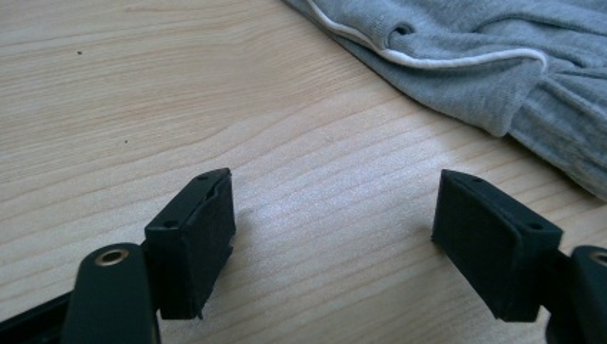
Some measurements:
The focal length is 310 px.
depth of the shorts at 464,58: 11.4 centimeters.
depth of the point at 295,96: 13.5 centimeters.
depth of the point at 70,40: 15.4 centimeters.
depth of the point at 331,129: 12.7 centimeters.
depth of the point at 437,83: 12.4 centimeters.
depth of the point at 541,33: 13.2 centimeters.
